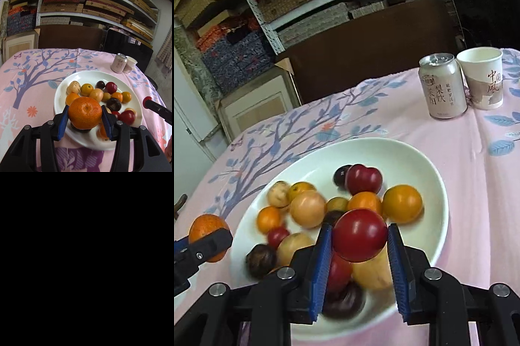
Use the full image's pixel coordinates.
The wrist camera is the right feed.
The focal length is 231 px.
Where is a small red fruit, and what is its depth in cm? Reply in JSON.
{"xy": [359, 235], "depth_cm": 11.5}
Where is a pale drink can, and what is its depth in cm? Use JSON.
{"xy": [442, 85], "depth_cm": 29.3}
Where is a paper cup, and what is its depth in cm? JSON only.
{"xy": [481, 78], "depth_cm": 27.4}
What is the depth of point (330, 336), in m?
0.135
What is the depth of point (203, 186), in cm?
50.2
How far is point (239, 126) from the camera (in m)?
1.324
